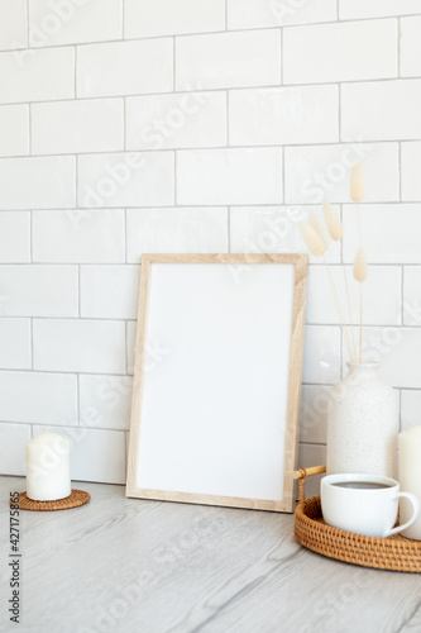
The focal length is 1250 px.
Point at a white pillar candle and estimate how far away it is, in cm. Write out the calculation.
Position in the image: (48, 467)
Opposite edges: (47, 432), (47, 500)
Size in pixels = 500 − 432 = 68 px
Real size ≈ 9.2 cm
Depth = focal length × real size ÷ size in pixels = 1250 × 9.2 ÷ 68 = 169.1 cm
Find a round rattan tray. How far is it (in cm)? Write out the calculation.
Position in the image: (56, 504)
Opposite edges: (10, 501), (90, 498)
Size in pixels = √((90 − 10)² + (501 − 498)²) = 80 px
Real size ≈ 10.8 cm
Depth = focal length × real size ÷ size in pixels = 1250 × 10.8 ÷ 80 = 168.8 cm
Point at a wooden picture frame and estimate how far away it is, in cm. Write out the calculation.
Position in the image: (218, 380)
Opposite edges: (207, 504), (228, 256)
Size in pixels = √((228 − 207)² + (504 − 256)²) = 249 px
Real size ≈ 33.7 cm
Depth = focal length × real size ÷ size in pixels = 1250 × 33.7 ÷ 249 = 169.2 cm
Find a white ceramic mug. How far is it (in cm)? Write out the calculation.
Position in the image: (364, 504)
Opposite edges: (321, 495), (419, 514)
Size in pixels = √((419 − 321)² + (514 − 495)²) = 100 px
Real size ≈ 11.4 cm
Depth = focal length × real size ÷ size in pixels = 1250 × 11.4 ÷ 100 = 142.5 cm
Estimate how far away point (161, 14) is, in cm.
173.9
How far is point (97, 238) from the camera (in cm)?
178.4
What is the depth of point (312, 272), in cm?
168.3
